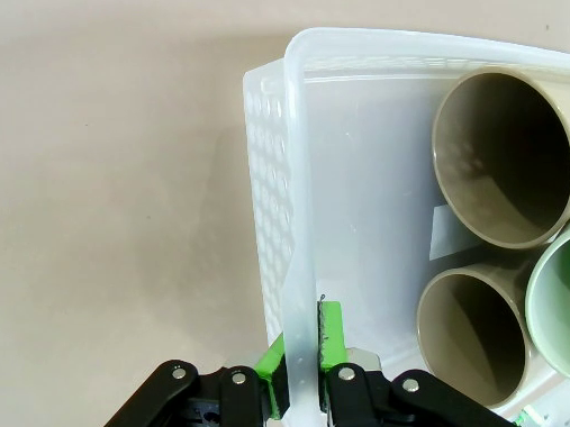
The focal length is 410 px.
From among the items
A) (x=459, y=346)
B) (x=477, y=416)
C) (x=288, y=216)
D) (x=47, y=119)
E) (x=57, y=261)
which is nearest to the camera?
(x=477, y=416)

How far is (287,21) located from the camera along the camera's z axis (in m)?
0.182

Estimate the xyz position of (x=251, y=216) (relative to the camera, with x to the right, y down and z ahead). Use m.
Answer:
(-0.017, 0.001, 0.207)

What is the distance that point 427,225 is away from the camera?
9.29 inches

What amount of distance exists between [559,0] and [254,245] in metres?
0.286

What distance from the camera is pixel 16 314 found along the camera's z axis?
0.591 ft

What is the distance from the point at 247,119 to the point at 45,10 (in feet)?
0.360

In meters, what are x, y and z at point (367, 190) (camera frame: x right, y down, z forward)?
(0.044, -0.013, 0.217)

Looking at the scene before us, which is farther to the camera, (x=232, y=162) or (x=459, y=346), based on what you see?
(x=459, y=346)

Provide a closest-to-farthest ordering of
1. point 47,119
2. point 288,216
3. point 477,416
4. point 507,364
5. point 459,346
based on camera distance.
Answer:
point 477,416 < point 288,216 < point 47,119 < point 507,364 < point 459,346

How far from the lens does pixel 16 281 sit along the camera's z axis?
0.176 meters

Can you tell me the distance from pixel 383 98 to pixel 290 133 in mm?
110

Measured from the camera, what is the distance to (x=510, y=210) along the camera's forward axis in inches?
8.03

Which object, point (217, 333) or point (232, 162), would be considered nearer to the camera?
point (232, 162)

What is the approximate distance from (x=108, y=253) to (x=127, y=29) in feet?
0.349

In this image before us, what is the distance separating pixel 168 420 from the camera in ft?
0.313

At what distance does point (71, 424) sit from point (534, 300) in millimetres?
275

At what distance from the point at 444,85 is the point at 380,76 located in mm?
41

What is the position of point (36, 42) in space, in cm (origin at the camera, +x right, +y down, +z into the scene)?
(-11.2, -7.7, 14.8)

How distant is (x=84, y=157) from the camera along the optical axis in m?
0.172

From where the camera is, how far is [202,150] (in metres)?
0.189

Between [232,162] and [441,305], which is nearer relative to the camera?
[232,162]

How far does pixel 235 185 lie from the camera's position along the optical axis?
199 millimetres
